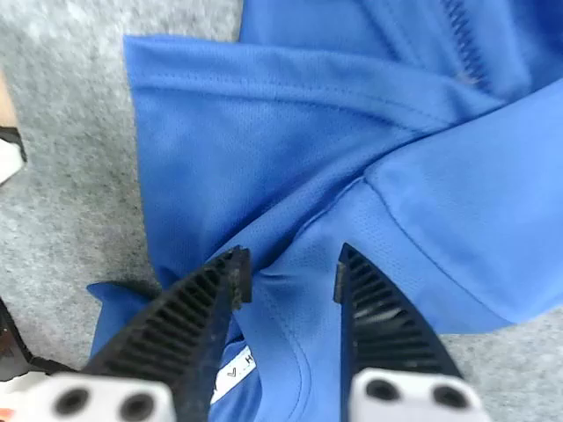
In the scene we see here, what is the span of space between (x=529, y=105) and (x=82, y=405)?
0.517 ft

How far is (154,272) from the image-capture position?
0.645ft

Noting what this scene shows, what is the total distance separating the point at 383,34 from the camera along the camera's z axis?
0.14m

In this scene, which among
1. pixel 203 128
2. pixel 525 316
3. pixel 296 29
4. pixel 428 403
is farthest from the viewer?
pixel 525 316

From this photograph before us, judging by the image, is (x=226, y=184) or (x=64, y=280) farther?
(x=64, y=280)

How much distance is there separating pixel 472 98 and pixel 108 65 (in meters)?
0.13

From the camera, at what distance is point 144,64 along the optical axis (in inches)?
5.65

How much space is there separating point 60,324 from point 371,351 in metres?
0.20

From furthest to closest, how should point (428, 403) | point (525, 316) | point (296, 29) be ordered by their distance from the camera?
point (525, 316) → point (296, 29) → point (428, 403)

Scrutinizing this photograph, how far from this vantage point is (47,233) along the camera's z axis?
0.19 m

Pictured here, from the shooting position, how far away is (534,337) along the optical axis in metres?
0.20

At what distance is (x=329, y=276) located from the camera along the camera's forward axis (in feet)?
0.54

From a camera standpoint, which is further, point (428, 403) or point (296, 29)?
point (296, 29)

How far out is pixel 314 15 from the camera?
0.13 metres

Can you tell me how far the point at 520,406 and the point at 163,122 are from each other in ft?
0.83

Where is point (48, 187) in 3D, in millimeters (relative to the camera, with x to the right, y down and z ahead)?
(-99, -8, 174)

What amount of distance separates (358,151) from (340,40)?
0.134ft

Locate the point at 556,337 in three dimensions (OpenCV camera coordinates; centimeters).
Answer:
(14.2, 6.7, 20.3)

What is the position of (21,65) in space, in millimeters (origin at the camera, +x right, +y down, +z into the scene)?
(-93, -51, 146)

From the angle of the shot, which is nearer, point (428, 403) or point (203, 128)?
point (428, 403)

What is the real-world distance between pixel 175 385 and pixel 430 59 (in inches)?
5.01

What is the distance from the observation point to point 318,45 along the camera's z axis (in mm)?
138

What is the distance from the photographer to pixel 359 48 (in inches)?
5.45
